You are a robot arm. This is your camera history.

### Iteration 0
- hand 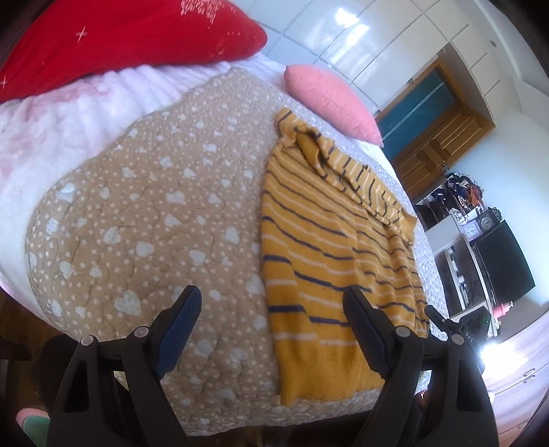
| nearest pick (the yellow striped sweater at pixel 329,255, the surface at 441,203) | the yellow striped sweater at pixel 329,255 |
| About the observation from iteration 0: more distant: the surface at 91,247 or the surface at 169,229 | the surface at 169,229 |

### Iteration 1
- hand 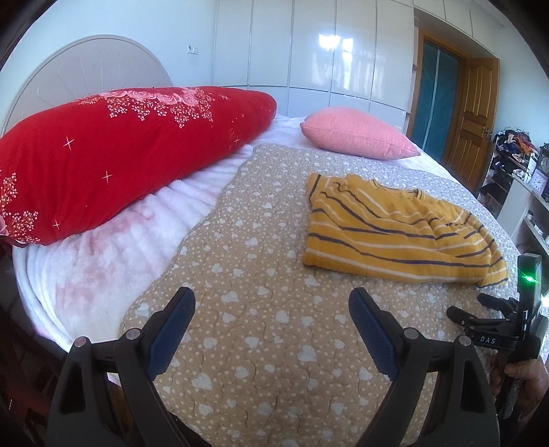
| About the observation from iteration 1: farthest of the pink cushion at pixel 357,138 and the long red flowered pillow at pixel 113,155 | the pink cushion |
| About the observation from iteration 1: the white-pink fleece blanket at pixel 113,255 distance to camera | 248 mm |
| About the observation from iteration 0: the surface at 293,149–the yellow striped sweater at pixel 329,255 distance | 191 mm |
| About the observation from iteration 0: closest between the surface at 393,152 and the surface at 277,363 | the surface at 277,363 |
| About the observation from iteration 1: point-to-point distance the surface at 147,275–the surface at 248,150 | 481 mm |
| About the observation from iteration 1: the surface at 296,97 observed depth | 1828 mm |
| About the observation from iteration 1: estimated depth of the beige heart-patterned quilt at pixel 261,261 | 261 mm |
